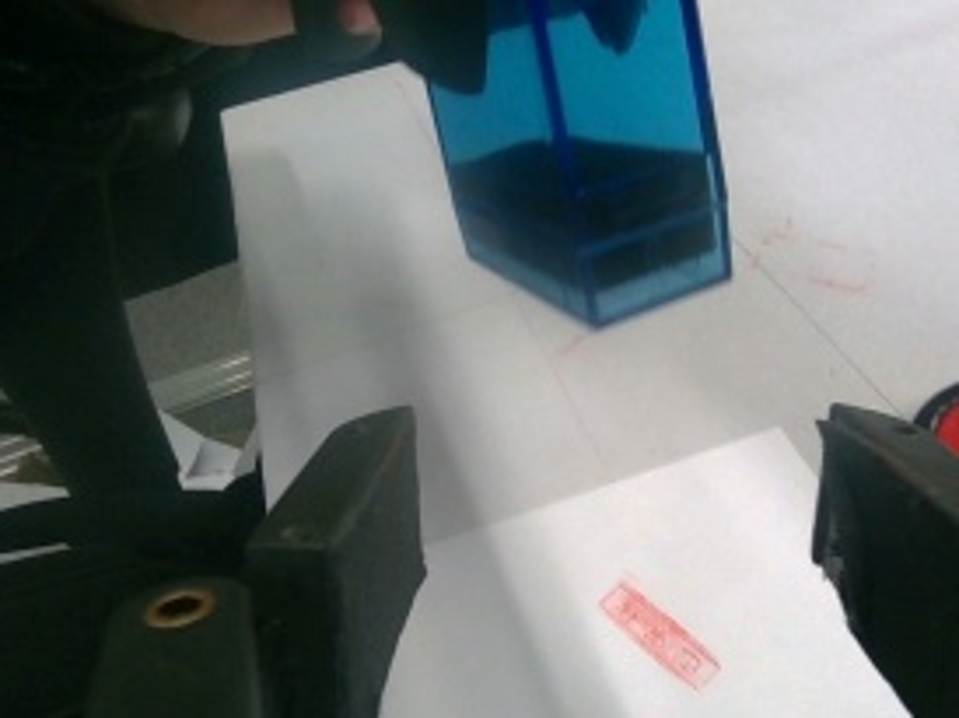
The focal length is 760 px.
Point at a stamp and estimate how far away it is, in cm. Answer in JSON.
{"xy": [652, 628], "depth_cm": 20.4}
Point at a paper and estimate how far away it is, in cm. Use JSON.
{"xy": [638, 695], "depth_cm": 19.3}
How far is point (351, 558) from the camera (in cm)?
7.2
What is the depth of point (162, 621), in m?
0.064
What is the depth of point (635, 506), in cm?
23.0
